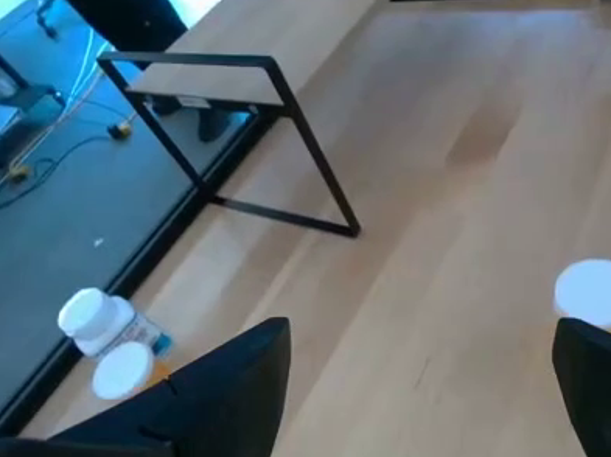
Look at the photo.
What's the lateral misalignment of the white cap at x=596, y=293 relative to the jaws? In inches, please. Reply in plain English.

Roughly 4.6 inches right.

Would a 10 inches advance of the TCP along its approach vector fall short of the white cap at x=596, y=293? True or false?

false

In gripper-forward terms, how far away is the white bottle at x=101, y=320 from the tips? In inches, please. Reply in plain English.

10.0 inches along the approach axis.

Is the white bottle at x=101, y=320 on the left or right of the gripper as seen in the photo? Reply in plain English.

Left, no doubt.

